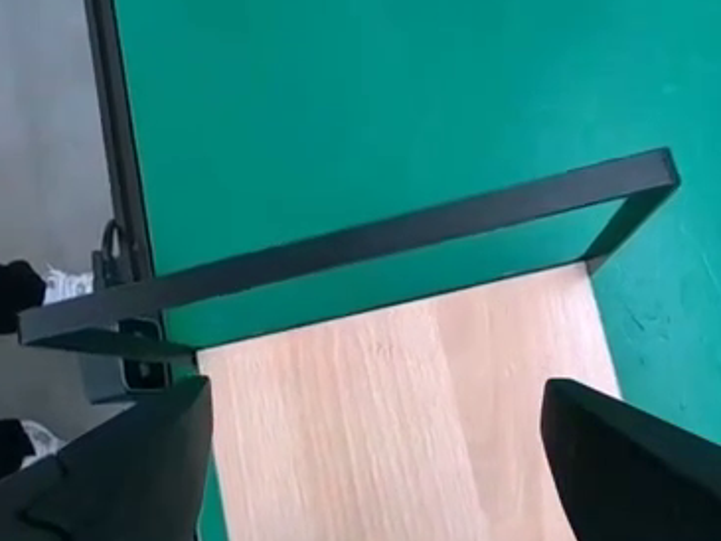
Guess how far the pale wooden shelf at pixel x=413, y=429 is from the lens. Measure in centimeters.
About 30.2 centimeters
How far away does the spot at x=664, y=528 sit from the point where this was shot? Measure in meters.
About 0.076 meters
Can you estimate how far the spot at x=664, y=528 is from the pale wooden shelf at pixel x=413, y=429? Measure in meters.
About 0.231 meters
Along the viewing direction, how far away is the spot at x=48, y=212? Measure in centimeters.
About 131.9 centimeters
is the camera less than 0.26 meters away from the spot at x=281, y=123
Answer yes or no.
No
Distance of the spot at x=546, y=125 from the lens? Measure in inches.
About 14.2 inches
